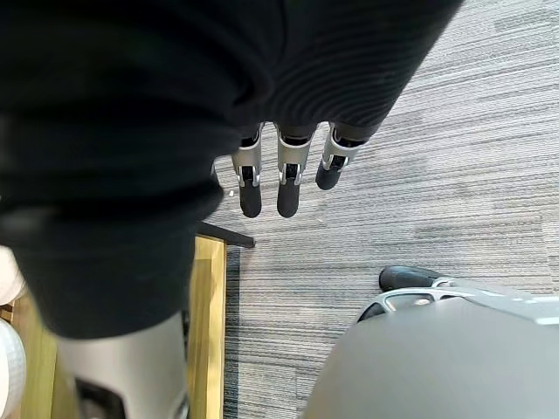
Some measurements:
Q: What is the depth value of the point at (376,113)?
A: 8.6 centimeters.
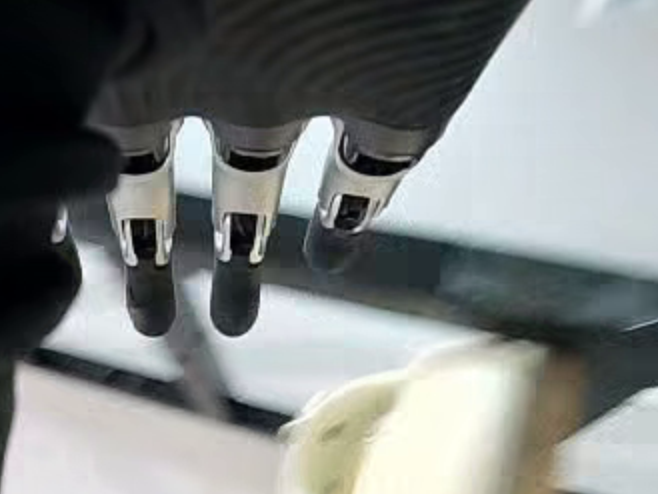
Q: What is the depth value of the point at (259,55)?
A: 7.1 centimeters.
